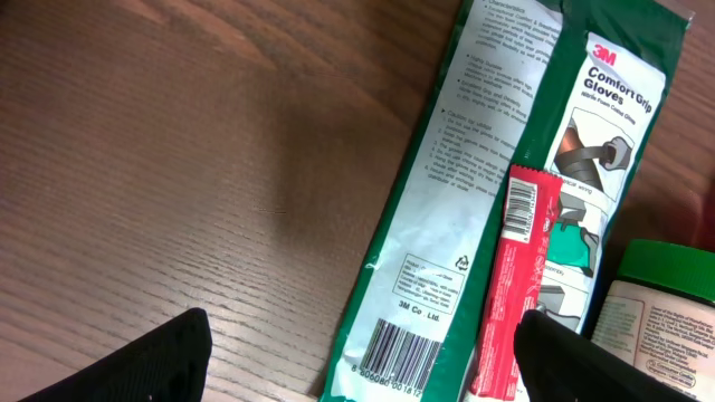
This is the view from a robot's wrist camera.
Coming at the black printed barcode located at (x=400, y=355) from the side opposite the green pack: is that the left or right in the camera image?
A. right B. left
B
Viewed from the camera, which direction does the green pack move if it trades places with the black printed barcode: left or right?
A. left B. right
A
